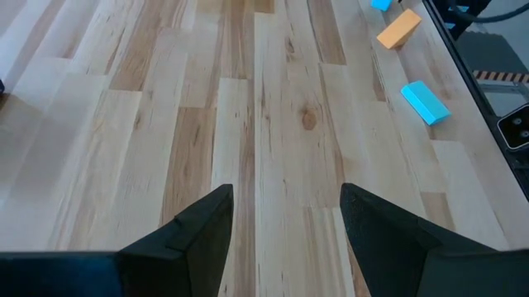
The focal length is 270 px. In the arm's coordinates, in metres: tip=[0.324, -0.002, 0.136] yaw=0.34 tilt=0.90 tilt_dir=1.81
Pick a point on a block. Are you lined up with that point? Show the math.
Block: pixel (432, 110)
Spot straight below the gripper: (257, 260)
Gap right in the image ≈ 0.222 m
Gap up in the image ≈ 0.179 m
Image right, in the arm's axes = (cos(yaw), sin(yaw)) = (cos(0.34), sin(0.34)) = (0.943, 0.333)
Image up, in the arm's axes = (-sin(yaw), cos(yaw)) = (-0.333, 0.943)
Move = gap right · image right + gap up · image up = 0.222 · (0.943, 0.333) + 0.179 · (-0.333, 0.943) = (0.150, 0.243) m
Target = tip + move = (0.324, -0.002) + (0.150, 0.243) = (0.474, 0.241) m
Length of the move = √(0.150² + 0.243²) = 0.286 m
Lined up (within 0.02 m)? 0.286 ≥ 0.02, so no
